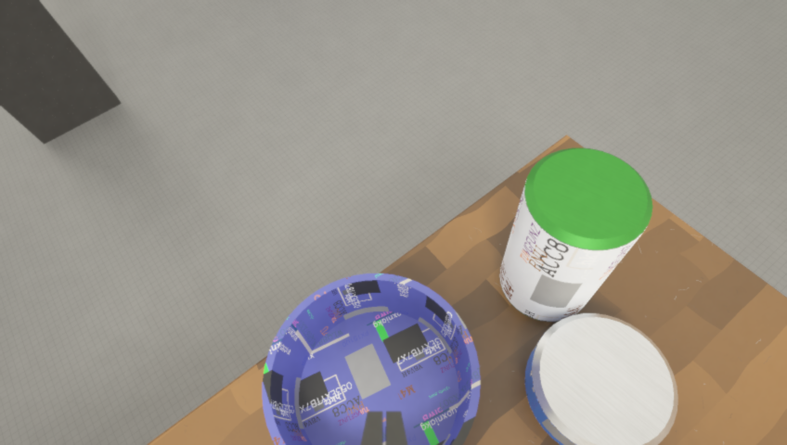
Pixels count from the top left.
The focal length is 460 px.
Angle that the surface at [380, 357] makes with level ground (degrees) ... 0
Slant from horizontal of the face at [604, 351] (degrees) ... 0
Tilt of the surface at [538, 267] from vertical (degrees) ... 0
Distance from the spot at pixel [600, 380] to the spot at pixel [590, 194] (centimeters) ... 11.8
